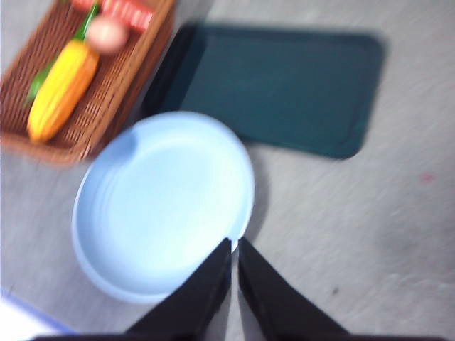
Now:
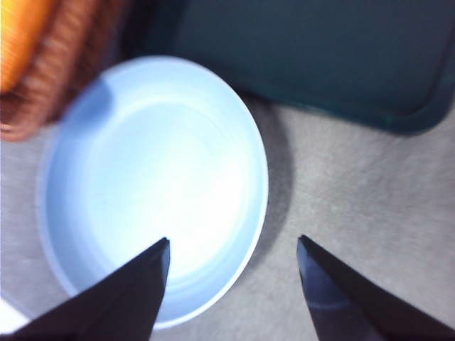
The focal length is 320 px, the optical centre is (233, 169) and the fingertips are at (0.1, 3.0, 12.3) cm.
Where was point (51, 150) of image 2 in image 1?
[89, 176]
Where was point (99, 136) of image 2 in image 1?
[127, 166]
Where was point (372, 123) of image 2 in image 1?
[317, 153]
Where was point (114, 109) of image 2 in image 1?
[139, 149]
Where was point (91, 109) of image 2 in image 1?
[122, 148]
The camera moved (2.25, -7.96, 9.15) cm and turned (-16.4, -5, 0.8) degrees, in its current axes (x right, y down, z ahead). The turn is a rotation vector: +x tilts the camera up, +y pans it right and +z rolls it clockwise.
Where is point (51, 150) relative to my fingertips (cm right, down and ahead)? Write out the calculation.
Same point in image 1: (89, 176)
Lens distortion: small
Without the rotation = (89, 176) rotated by (16.4, 5, -0.8) degrees = (117, 86)
Shift in x = 117 - 51 = 66 px
Pixels from centre = 117 - 233 = -116 px
Depth = (focal length * move right - pixels from centre * move ahead) / shift = (320 * 2.25 - (-116) * 9.15) / 66 = (720 - (-1061.4)) / 66 = 1781.4 / 66 = 27.0 cm
Right of the camera ~ -15.2 cm
Down from the camera ~ -1.6 cm
From the fingertips = (right, down, depth) - fingertips = (-15.2, -1.6, 27.0) - (0.1, 3.0, 12.3) = (-15.3, -4.6, 14.7) cm
Between the fingers? no
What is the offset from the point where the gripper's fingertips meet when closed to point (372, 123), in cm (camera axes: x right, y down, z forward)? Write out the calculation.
Same point in image 1: (317, 153)
Lens distortion: small
Without the rotation = (317, 153) rotated by (16.4, 5, -0.8) degrees = (353, 54)
Shift in y = 54 - 123 = -69 px
Pixels from centre = 54 - 169 = -115 px
Depth = (focal length * move down - pixels from centre * move ahead) / shift = (320 * (-7.96) - (-115) * 9.15) / (-69) = (-2547.2 - (-1052.25)) / (-69) = -1494.95 / (-69) = 21.7 cm
Right of the camera = (x - centre x) * depth / focal length = (372 - 233) * 21.7 / 320 = 9.4 cm
Down from the camera = (y - centre y) * depth / focal length = (123 - 169) * 21.7 / 320 = -3.1 cm
From the fingertips = (right, down, depth) - fingertips = (9.4, -3.1, 21.7) - (0.1, 3.0, 12.3) = (9.3, -6.1, 9.4) cm
Between the fingers? no
